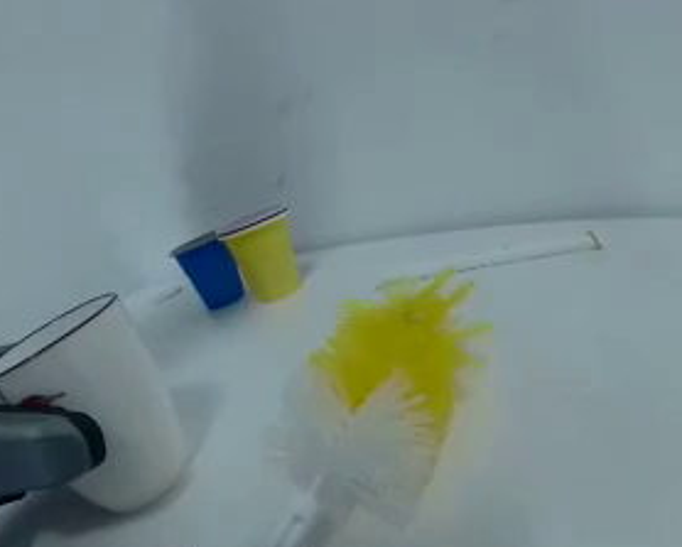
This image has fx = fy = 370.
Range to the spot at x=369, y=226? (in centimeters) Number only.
47.3
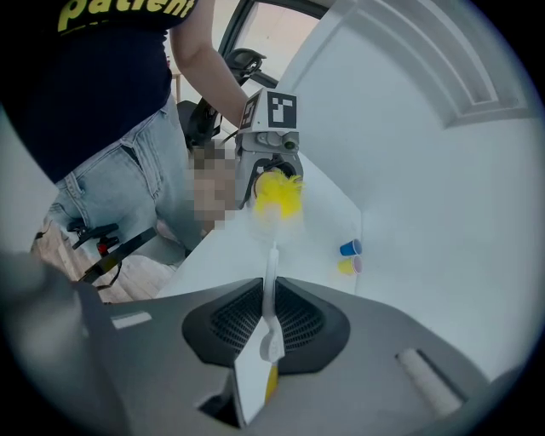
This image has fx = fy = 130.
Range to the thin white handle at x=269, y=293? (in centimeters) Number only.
10.2
